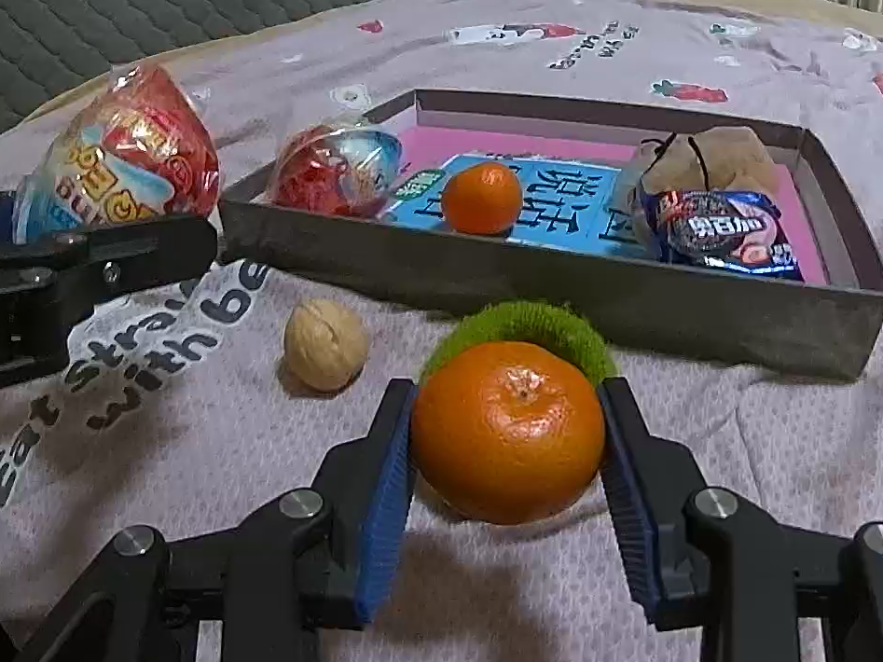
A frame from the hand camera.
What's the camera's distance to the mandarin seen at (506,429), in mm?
94 millimeters
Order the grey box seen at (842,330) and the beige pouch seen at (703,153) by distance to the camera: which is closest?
The grey box
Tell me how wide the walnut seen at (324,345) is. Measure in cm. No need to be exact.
3 centimeters
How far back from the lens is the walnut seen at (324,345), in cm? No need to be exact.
19 centimeters
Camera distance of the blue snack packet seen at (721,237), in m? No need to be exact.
0.22 meters
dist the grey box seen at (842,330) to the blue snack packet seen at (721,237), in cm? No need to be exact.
6 centimeters
